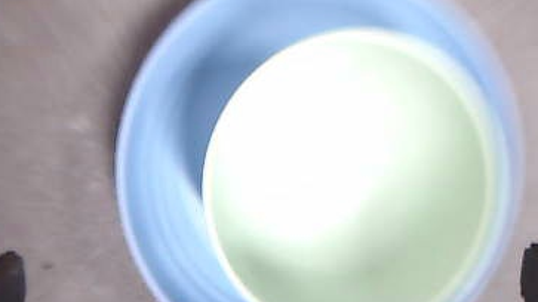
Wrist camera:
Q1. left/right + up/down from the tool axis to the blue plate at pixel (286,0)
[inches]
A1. 0.2 inches to the right, then 0.2 inches up.

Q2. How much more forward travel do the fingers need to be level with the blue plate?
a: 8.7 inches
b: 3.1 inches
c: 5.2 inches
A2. a

